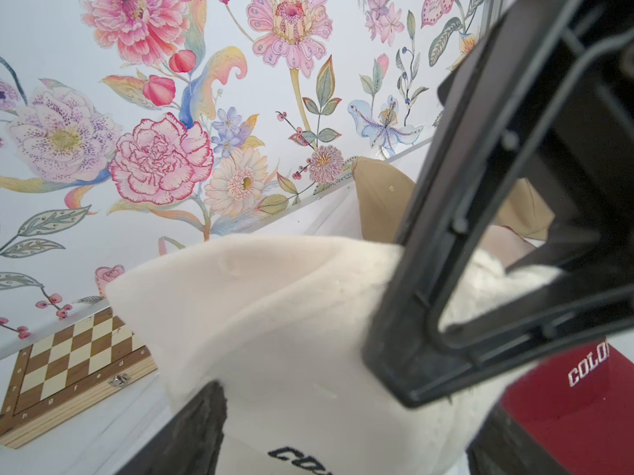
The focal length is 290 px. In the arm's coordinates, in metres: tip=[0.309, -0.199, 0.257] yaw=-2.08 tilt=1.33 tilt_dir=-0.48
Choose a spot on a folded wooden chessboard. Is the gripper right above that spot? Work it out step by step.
Folded wooden chessboard: pixel (73, 371)
Going straight down, the gripper lands: below the image
Offset right in the image ≈ -0.361 m
Offset up in the image ≈ 0.128 m
Image right, in the arm's axes = (cos(yaw), sin(yaw)) = (cos(-2.08), sin(-2.08)) = (-0.487, -0.873)
Image up, in the arm's axes = (-sin(yaw), cos(yaw)) = (0.873, -0.487)
Move = offset right * image right + offset up * image up = -0.361 * (-0.487, -0.873) + 0.128 * (0.873, -0.487) = (0.288, 0.253) m
New position = tip + move = (0.309, -0.199) + (0.288, 0.253) = (0.597, 0.054) m
Length of the move = sqrt(0.288^2 + 0.253^2) = 0.383 m
Lined up (within 0.02 m)? 0.383 >= 0.02, so no
